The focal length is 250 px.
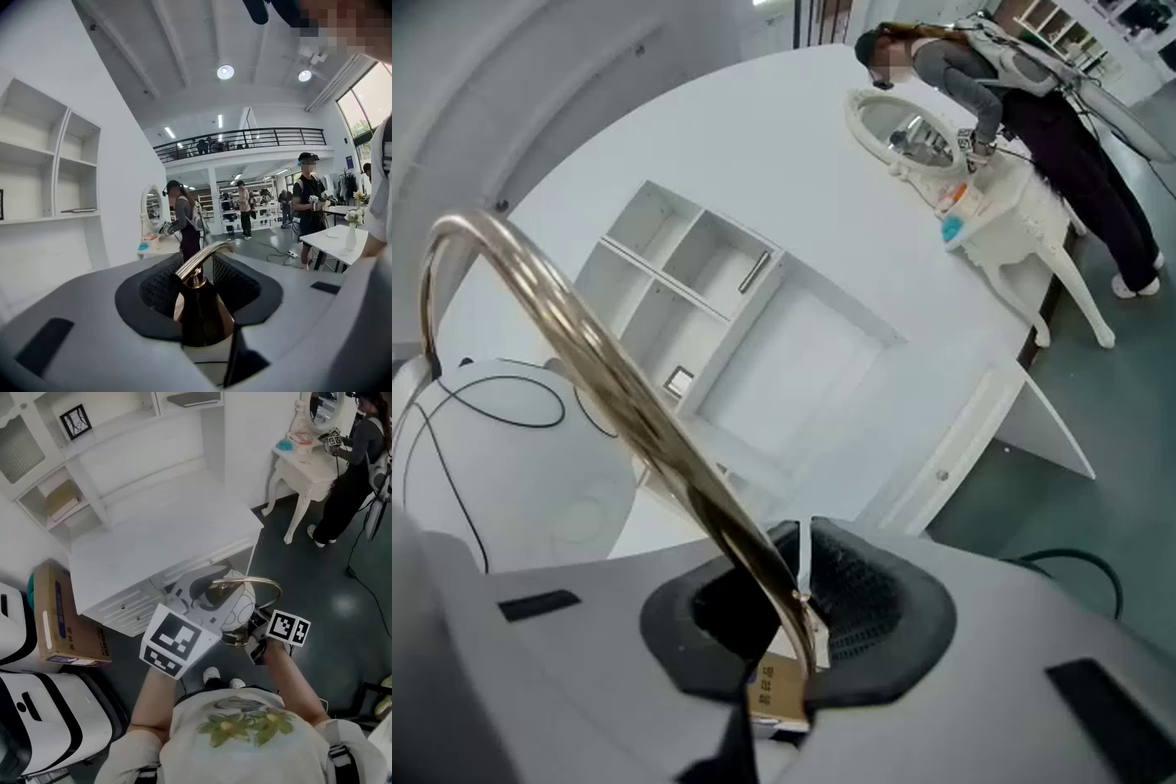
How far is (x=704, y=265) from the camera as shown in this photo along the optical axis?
38.93 inches

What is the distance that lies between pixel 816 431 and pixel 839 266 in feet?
2.31

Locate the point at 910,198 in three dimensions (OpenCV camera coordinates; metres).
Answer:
(0.580, -0.930, 0.936)

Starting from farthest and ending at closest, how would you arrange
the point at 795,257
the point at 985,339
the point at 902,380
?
the point at 795,257, the point at 902,380, the point at 985,339

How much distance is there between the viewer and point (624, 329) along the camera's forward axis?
2.618 ft

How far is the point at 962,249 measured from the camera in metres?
0.95

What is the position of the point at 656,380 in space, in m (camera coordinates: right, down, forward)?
(-0.561, -0.051, 1.052)

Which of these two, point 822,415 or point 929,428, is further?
point 822,415

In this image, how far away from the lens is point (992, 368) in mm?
418

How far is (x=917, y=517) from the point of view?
0.46 meters

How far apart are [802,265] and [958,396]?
0.63 m

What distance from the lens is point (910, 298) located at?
0.97 meters

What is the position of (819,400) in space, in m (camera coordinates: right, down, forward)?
(0.145, 0.035, 1.039)

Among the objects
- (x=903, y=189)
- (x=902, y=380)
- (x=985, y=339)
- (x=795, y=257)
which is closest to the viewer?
(x=985, y=339)

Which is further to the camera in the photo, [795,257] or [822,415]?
[822,415]

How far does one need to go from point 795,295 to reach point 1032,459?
4.151 feet

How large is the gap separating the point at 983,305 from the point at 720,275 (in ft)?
4.04

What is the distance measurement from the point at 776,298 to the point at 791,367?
0.952 feet

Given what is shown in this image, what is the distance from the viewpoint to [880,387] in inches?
31.36

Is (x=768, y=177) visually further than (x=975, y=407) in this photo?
Yes

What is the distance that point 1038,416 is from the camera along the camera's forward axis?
20.51 inches

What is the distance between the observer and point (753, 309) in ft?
2.98

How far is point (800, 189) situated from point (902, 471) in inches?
46.54
